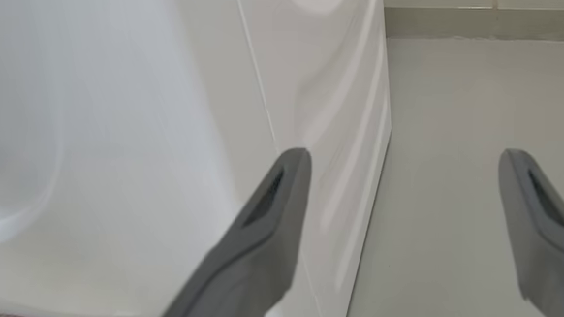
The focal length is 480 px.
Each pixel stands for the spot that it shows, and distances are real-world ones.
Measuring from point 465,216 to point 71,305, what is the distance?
1.493ft

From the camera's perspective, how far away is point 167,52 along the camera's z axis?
0.722 feet

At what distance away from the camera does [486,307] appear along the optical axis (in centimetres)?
51.4

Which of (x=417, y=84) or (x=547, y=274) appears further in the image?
(x=417, y=84)

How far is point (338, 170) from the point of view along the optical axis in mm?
467

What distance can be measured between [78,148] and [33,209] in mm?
96

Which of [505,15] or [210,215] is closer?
[210,215]

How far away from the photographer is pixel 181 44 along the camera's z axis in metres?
0.217

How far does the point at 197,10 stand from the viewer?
22.0cm

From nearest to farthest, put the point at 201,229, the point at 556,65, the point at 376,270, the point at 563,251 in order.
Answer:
the point at 563,251, the point at 201,229, the point at 376,270, the point at 556,65

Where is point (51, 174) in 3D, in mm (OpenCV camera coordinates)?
(-137, 9, 323)

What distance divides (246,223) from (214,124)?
159 mm

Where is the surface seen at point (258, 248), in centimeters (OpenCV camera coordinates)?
(-0.4, 1.5, 8.1)

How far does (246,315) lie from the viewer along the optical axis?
0.244 ft

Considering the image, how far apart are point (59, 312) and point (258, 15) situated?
0.313m

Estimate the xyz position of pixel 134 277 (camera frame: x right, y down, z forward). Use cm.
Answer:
(-10.0, 8.2, 36.7)

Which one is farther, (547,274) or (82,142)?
(82,142)

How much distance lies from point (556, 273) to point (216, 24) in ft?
0.650

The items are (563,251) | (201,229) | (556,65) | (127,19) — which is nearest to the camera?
(563,251)

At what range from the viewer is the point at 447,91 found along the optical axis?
855 millimetres

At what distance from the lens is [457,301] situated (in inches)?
20.90

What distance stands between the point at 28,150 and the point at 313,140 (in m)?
0.185

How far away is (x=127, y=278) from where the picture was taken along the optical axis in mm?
370
